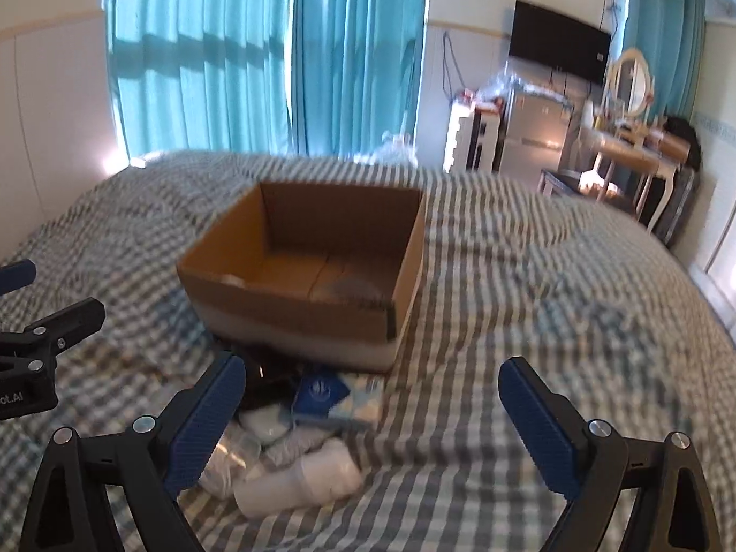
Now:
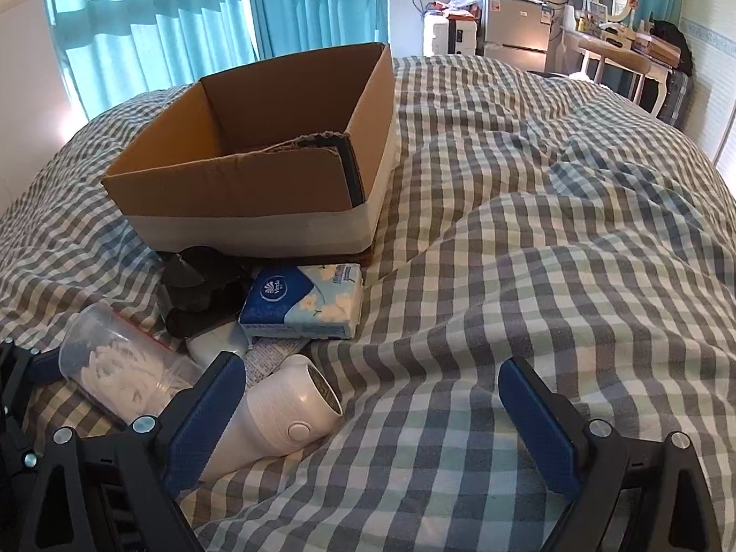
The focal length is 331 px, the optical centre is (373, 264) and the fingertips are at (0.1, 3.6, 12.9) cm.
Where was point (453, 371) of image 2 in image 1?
[443, 464]
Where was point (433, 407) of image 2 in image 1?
[430, 483]
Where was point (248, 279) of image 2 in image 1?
[296, 377]
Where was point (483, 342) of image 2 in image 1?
[464, 448]
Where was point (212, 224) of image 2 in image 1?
[274, 332]
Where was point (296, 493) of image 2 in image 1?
[335, 530]
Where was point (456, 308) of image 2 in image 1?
[450, 422]
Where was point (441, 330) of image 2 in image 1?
[438, 437]
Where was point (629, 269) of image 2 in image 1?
[579, 402]
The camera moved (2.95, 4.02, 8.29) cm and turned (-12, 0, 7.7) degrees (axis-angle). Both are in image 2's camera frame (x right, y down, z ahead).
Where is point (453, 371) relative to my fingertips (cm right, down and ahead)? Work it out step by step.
Match in image 1: (443, 464)
Lens distortion: too large to triangulate
Depth ≈ 14.8 cm
Right of the camera ≈ 3.8 cm
Down from the camera ≈ 5.1 cm
From the fingertips = (right, down, depth) − fingertips = (3.8, 5.1, 14.8) − (0.1, 3.6, 12.9) = (3.7, 1.5, 1.9) cm
Would closing now pinch that exact spot? no
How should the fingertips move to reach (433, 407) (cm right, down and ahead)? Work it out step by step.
Match in image 1: (430, 483)
Lens distortion: too large to triangulate
Depth ≈ 13.0 cm
Right of the camera ≈ 2.6 cm
Down from the camera ≈ 6.1 cm
From the fingertips = (right, down, depth) − fingertips = (2.6, 6.1, 13.0) − (0.1, 3.6, 12.9) = (2.5, 2.5, 0.1) cm
Would closing now pinch that exact spot? no
